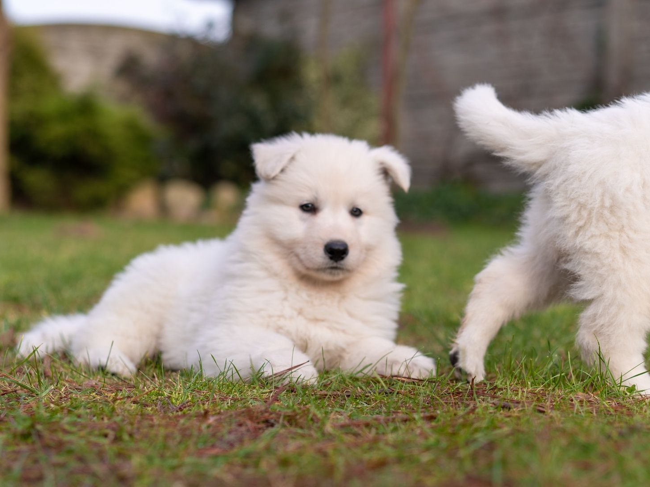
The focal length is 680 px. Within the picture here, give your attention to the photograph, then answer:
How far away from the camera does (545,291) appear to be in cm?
275

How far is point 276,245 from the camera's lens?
2.97m

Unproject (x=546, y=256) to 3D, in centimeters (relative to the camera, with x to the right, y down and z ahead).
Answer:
(85, 5, 264)

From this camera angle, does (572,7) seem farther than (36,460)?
Yes

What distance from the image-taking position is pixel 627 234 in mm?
2307

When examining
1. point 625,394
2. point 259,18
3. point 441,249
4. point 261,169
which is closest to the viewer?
point 625,394

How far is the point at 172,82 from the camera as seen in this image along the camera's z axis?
591 inches

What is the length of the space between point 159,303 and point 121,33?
15840 mm

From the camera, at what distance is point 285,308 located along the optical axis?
2878mm

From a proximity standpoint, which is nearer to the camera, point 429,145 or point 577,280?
point 577,280

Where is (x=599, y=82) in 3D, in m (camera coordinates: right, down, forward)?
(4.59, -2.70, 11.45)

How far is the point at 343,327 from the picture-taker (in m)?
2.90

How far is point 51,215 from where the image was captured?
12312 millimetres

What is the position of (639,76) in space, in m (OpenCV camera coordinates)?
(5.11, -2.72, 11.12)

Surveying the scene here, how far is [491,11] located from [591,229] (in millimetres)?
11482

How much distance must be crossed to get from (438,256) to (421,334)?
11.9 ft

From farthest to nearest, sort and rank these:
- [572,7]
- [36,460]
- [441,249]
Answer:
1. [572,7]
2. [441,249]
3. [36,460]

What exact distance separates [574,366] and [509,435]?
1.10m

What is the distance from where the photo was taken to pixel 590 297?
7.86 feet

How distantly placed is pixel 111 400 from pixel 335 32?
551 inches

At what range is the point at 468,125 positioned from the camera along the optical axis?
2.79m

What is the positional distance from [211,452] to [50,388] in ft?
2.73

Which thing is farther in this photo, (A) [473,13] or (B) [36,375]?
(A) [473,13]
